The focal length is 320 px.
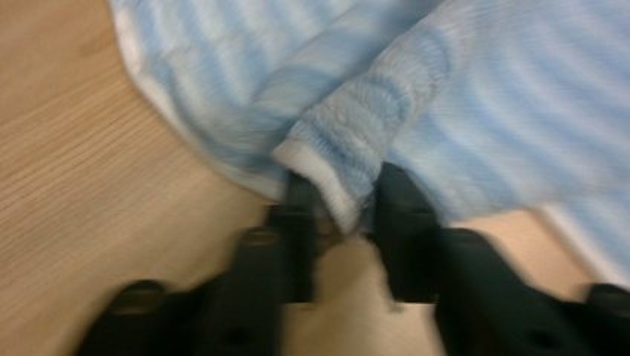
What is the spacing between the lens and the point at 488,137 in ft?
0.419

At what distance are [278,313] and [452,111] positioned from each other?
109 millimetres

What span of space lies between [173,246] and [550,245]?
147mm

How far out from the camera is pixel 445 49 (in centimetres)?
11.4

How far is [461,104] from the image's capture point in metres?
0.130

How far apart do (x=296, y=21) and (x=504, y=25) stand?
90 millimetres

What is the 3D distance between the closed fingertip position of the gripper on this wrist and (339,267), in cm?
3.1

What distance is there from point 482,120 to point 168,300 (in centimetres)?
12.6

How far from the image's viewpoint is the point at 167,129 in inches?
5.67

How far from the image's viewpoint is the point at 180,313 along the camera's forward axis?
0.213 ft

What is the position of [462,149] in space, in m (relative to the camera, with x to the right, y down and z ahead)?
(0.058, -0.011, 0.125)

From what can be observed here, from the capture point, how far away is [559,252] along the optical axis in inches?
4.59

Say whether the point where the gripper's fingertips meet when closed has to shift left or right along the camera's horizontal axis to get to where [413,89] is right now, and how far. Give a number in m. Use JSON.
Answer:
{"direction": "right", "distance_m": 0.023}

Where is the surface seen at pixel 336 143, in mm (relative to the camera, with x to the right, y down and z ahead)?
(7, -10, 98)

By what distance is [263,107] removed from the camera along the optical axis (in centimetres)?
12.4

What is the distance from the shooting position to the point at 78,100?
14.5cm

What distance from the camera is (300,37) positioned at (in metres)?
0.142

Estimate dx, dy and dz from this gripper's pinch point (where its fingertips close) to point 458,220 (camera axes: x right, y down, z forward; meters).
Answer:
(0.042, 0.009, 0.005)

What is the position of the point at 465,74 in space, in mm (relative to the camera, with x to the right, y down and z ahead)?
(63, -42, 132)

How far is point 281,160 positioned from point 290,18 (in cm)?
8.4

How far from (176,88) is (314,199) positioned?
0.262 ft

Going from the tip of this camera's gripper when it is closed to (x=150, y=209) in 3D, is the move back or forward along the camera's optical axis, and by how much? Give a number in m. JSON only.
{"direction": "forward", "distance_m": 0.025}
